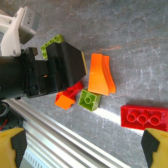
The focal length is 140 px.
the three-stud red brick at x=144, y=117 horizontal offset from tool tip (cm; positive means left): -8.9
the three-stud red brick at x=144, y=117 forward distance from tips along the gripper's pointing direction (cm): 8.7
